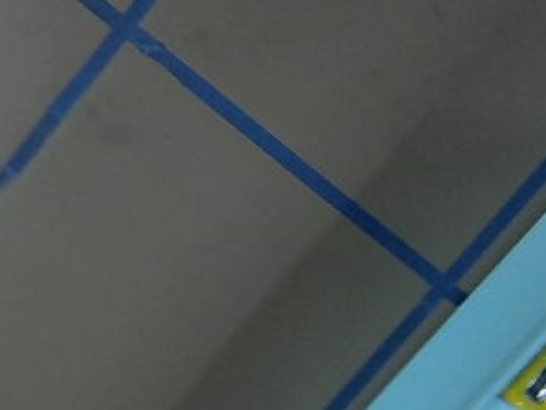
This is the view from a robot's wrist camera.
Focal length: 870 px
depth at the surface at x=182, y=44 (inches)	18.8
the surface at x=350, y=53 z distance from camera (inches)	19.4
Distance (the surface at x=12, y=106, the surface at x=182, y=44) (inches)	4.0
